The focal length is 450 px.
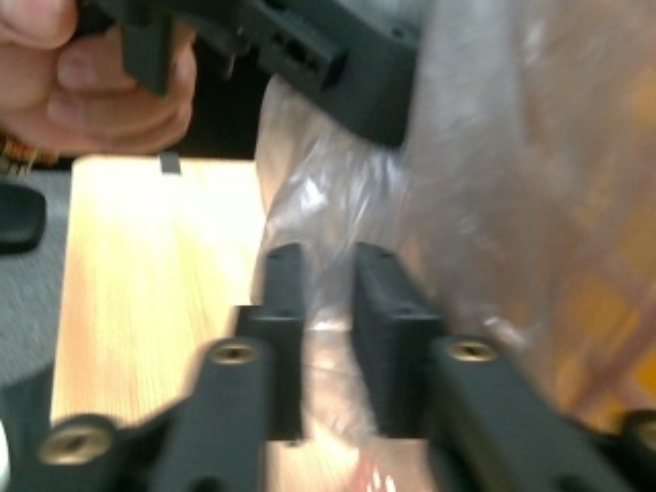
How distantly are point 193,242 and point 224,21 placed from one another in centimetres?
29.2

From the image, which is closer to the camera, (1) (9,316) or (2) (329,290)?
(2) (329,290)

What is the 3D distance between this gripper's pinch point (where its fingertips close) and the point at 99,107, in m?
0.112

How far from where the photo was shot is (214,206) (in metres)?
0.424

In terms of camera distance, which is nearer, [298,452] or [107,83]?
[107,83]

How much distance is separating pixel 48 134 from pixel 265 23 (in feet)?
0.409

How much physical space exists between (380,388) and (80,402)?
0.730 ft

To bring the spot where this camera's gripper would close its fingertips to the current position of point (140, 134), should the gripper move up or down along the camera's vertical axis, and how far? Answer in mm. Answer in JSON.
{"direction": "up", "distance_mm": 51}

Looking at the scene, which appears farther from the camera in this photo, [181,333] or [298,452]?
[181,333]

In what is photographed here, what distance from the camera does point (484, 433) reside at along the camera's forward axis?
0.055 meters

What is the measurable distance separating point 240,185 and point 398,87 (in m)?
0.389

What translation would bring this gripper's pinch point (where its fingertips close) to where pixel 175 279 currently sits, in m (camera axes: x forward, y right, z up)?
(0.220, -0.116, -0.019)

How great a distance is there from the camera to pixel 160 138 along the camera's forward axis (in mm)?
177

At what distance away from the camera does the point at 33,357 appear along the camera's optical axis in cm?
88.5

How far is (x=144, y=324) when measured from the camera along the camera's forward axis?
291 mm

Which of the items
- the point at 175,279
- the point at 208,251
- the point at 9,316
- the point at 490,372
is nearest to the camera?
the point at 490,372

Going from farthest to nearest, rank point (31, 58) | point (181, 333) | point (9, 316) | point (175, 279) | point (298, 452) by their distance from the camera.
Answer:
point (9, 316), point (175, 279), point (181, 333), point (298, 452), point (31, 58)

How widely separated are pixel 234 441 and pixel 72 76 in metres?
0.149

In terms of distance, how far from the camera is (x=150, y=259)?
1.124 ft

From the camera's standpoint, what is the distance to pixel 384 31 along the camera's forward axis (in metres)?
0.092

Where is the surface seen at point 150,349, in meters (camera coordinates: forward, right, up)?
(0.276, -0.114, -0.066)

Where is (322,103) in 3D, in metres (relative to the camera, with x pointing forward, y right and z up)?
(0.104, -0.001, 0.033)

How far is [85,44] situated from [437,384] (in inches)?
5.95

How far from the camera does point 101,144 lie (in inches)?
6.84

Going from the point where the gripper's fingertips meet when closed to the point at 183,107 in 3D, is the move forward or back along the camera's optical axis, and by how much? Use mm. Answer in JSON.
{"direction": "forward", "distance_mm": 60}

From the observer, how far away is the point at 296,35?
0.096 metres

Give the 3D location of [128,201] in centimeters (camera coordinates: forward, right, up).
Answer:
(39.5, -18.4, 4.1)
